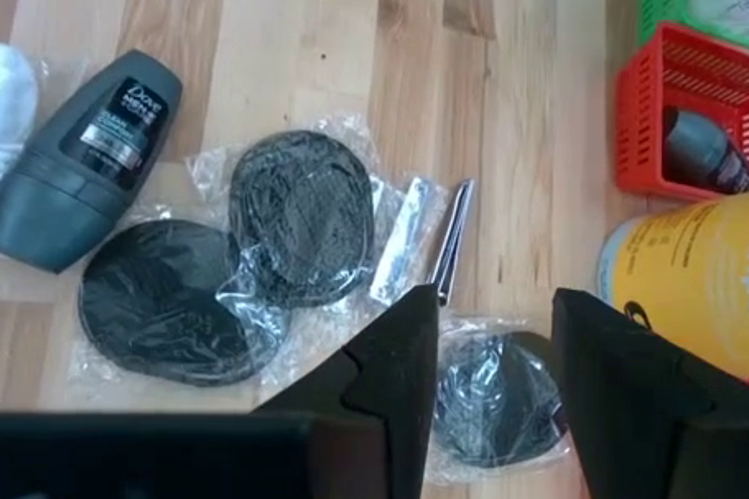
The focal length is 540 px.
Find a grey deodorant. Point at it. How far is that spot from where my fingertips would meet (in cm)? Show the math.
Where the fingertips would meet: pixel (498, 305), depth ≈ 10.9 cm
Grey deodorant: pixel (84, 153), depth ≈ 22.4 cm
Ahead = object depth - fingertip depth = 22.4 - 10.9 = 11.5 cm
Right of the fingertips ≈ -16.4 cm
Down from the fingertips ≈ -4.4 cm
Straight-line distance = √(ahead² + right² + down²) = √(11.5² + (-16.4)² + (-4.4)²) = 20.5 cm
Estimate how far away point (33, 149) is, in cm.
21.7
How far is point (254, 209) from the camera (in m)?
0.270
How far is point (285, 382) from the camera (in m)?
0.279
